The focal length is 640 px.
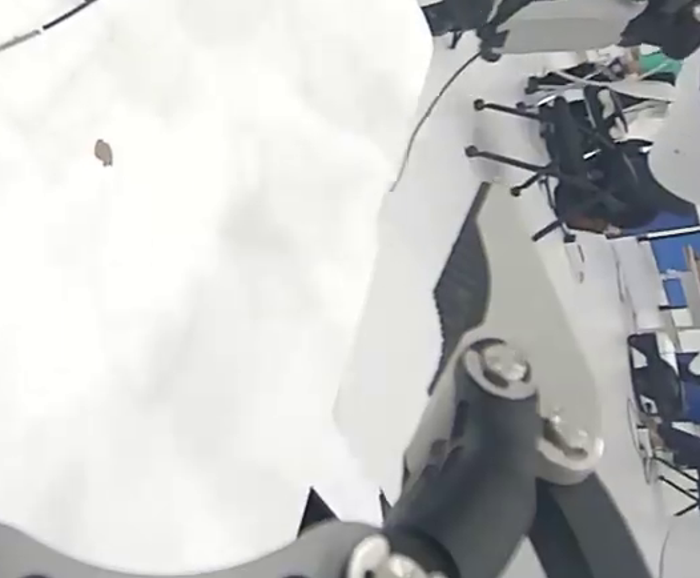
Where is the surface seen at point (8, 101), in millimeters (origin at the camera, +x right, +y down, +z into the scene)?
(-141, -76, 238)

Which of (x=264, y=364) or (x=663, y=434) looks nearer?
(x=264, y=364)

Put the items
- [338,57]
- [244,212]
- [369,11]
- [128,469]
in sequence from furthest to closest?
1. [369,11]
2. [338,57]
3. [244,212]
4. [128,469]

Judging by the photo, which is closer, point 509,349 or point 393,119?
point 509,349

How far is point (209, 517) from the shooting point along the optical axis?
1.112 feet

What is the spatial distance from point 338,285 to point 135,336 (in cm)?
21.1

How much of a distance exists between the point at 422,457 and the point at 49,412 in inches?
8.11

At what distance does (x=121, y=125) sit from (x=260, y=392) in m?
0.175

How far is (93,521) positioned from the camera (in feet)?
0.889

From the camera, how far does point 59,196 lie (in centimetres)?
26.1

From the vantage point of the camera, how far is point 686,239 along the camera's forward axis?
656.3 centimetres

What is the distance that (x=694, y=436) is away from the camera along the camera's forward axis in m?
6.128

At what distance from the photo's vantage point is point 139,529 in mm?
295

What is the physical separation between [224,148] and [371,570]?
33.8 cm

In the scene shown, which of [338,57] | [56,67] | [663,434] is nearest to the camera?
[56,67]

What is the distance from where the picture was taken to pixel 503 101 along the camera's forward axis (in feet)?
12.323

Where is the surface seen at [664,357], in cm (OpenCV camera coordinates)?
(248.5, 51.2, 614.4)

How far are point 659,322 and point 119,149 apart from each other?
6.939m

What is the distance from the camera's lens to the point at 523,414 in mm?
92

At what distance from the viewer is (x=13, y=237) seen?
23.9 centimetres

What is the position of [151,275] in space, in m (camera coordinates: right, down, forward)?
(-0.096, -0.005, 0.311)

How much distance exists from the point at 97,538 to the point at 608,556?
0.238 meters
